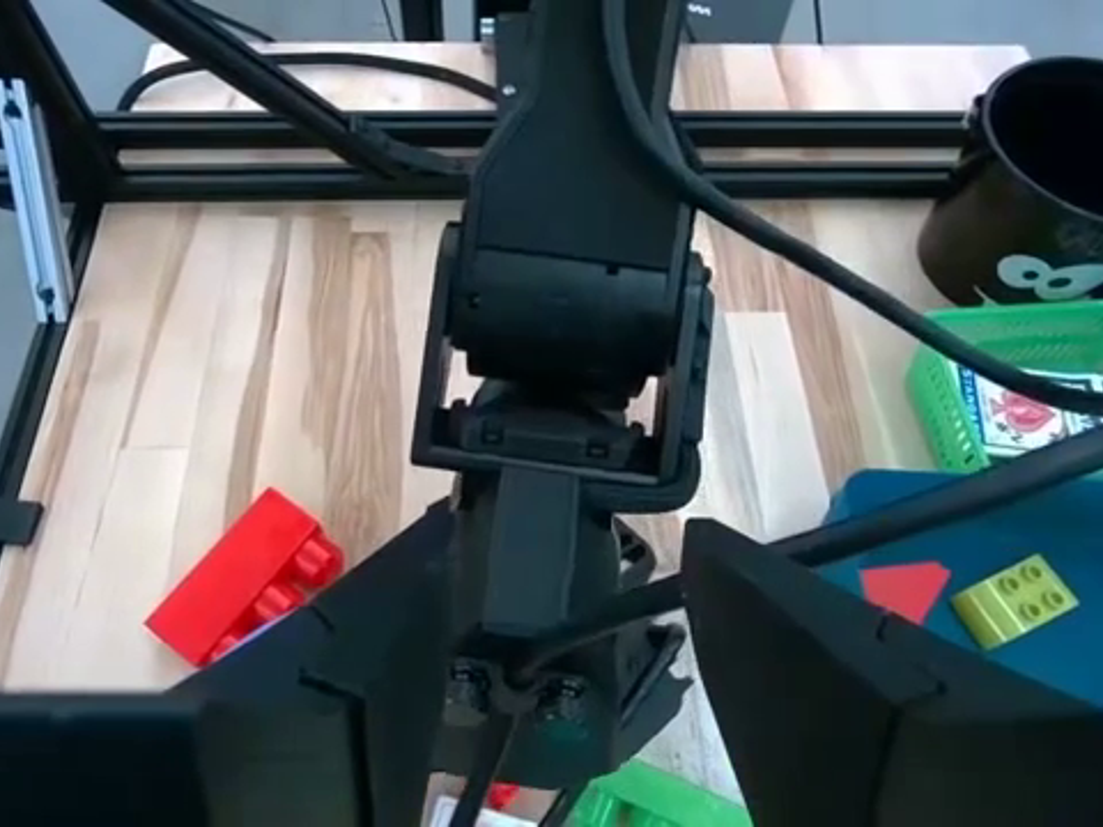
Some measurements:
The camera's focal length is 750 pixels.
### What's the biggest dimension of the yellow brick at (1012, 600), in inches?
2.3 inches.

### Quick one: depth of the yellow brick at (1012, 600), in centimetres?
40.6 centimetres.

